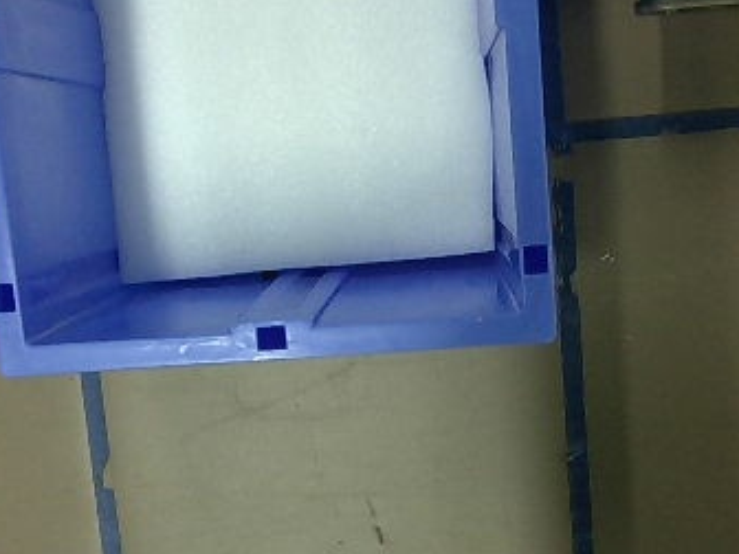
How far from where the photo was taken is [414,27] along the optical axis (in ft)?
1.432

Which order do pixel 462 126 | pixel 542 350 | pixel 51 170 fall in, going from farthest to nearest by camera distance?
pixel 542 350 → pixel 462 126 → pixel 51 170

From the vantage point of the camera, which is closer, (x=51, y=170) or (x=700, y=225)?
(x=51, y=170)

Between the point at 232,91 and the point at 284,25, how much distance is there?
1.43 inches

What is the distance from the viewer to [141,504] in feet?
1.683

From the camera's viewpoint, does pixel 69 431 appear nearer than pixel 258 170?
No

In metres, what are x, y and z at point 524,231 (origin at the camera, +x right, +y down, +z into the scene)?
(0.053, -0.015, 0.344)

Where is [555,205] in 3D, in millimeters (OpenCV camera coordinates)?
(87, -33, 475)

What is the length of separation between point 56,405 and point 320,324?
211 millimetres

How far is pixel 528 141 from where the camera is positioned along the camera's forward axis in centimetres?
34.1

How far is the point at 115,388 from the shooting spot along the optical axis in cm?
50.5

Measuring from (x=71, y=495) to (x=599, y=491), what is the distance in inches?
10.36

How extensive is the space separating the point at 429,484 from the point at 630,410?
0.104m

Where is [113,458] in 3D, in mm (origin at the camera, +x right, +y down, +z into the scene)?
(-128, 91, 511)

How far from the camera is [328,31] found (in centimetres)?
43.9

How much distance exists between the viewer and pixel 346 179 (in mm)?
446

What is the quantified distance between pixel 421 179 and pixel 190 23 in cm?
12.0

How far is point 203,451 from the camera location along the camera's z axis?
50.6 cm

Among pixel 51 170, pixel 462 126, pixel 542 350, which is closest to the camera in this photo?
pixel 51 170

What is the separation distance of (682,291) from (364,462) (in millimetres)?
175

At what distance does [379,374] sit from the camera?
0.493 meters

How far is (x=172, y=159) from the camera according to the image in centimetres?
45.0

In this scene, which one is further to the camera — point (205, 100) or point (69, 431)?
point (69, 431)
